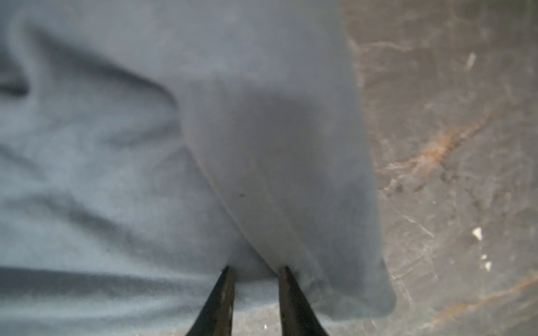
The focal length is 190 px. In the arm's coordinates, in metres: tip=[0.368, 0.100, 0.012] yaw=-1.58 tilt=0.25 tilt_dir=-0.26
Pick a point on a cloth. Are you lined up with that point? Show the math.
Cloth: pixel (185, 160)
Spot straight below the gripper: (255, 273)
Offset right in the image ~ -0.030 m
Offset up in the image ~ 0.055 m
Image right, in the arm's axes = (cos(yaw), sin(yaw)) = (cos(-1.58), sin(-1.58)) = (-0.009, -1.000)
Image up, in the arm's axes = (-sin(yaw), cos(yaw)) = (1.000, -0.009)
Move = offset right * image right + offset up * image up = -0.030 * (-0.009, -1.000) + 0.055 * (1.000, -0.009) = (0.055, 0.030) m
New position = tip + move = (0.368, 0.100) + (0.055, 0.030) = (0.423, 0.130) m
Length of the move = sqrt(0.055**2 + 0.030**2) = 0.063 m
Lined up (within 0.02 m)? 0.063 >= 0.02, so no
